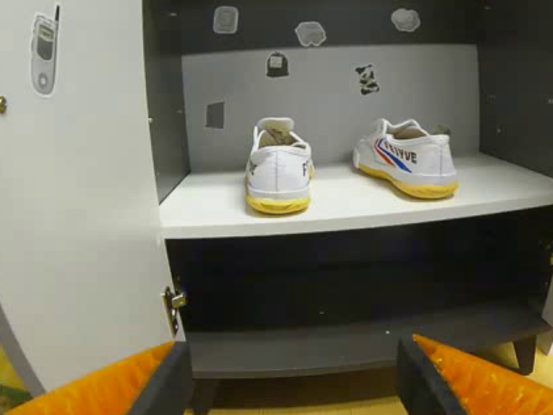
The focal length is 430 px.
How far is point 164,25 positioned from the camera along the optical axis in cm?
48.9

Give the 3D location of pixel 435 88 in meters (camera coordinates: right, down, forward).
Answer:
(0.261, -0.214, 0.624)

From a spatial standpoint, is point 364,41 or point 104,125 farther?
point 364,41

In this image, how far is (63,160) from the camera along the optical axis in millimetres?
219

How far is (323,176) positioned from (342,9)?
0.300 metres

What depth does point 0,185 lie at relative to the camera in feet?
0.522

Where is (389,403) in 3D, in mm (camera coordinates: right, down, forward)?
(147, 306, 496)

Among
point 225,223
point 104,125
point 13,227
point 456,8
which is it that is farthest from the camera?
point 456,8

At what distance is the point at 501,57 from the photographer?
20.30 inches

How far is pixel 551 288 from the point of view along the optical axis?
431mm

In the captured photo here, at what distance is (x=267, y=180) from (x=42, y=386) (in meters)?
0.300

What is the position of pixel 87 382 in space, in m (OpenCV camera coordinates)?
(-0.059, 0.065, 0.113)

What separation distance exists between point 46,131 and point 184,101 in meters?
0.440

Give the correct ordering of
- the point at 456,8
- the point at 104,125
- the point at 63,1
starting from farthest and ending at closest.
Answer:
the point at 456,8
the point at 104,125
the point at 63,1

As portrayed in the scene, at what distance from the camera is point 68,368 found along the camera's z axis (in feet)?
0.672

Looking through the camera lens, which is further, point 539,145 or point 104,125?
point 539,145

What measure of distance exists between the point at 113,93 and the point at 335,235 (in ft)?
1.578

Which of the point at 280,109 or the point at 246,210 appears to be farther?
the point at 280,109

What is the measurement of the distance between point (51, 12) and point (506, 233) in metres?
0.612

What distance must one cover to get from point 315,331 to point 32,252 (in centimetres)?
39.0

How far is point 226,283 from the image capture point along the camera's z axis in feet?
2.106

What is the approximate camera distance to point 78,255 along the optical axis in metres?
0.233

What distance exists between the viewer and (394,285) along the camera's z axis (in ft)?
1.949
